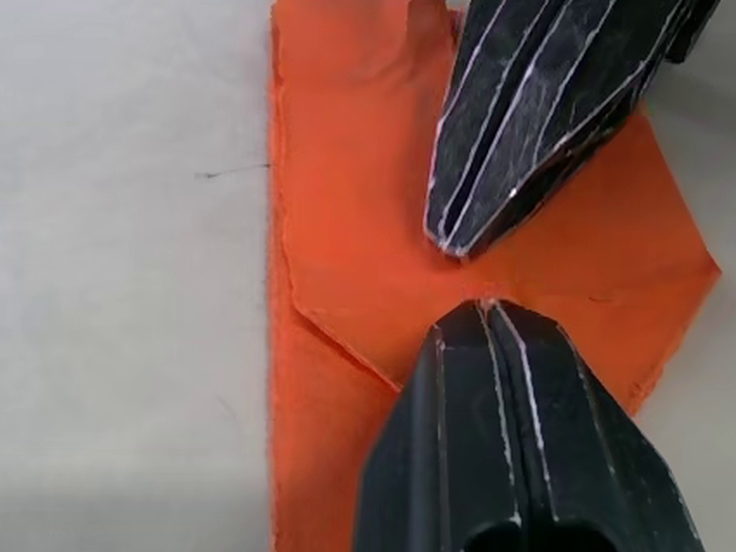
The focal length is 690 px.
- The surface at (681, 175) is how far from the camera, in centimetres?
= 11.6
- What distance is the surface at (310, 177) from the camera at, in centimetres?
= 11.7
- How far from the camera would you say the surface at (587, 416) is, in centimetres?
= 6.4
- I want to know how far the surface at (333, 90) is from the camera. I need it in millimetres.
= 128
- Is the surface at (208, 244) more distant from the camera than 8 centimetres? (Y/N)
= Y.
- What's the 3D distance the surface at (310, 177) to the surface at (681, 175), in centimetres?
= 6.5
